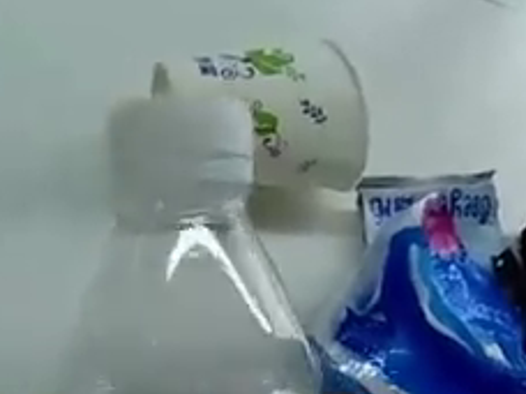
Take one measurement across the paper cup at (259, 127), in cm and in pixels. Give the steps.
Actual size ≈ 5.9 cm
Edge pixels: (259, 47), (259, 185)
Size in the image = 185 − 47 = 138 px
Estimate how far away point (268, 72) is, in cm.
19.3
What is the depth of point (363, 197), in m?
0.225
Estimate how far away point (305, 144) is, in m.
0.192
